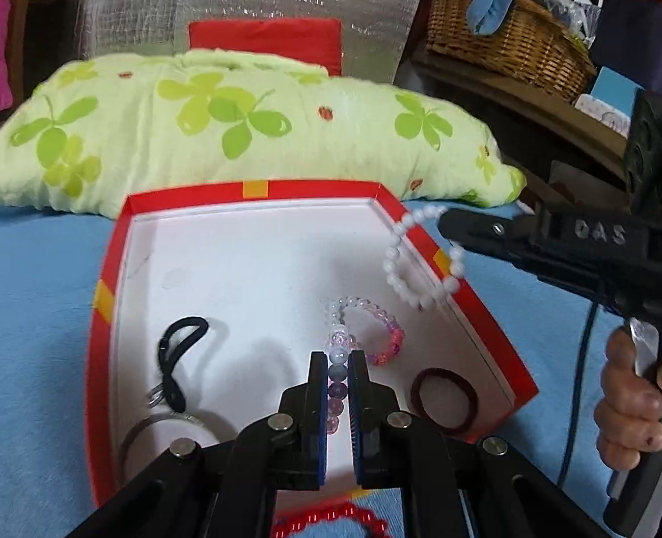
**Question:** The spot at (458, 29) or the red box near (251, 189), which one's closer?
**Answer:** The red box near (251, 189).

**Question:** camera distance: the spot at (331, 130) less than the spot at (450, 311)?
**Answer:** No.

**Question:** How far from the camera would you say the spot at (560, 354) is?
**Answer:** 24.2 centimeters.

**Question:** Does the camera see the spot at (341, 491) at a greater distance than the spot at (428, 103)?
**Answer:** No.

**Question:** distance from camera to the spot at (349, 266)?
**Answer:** 26.0 centimeters.

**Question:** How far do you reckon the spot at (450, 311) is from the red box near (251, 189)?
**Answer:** 21.3 centimeters.

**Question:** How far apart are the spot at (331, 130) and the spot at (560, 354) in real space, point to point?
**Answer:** 33.9 centimeters.

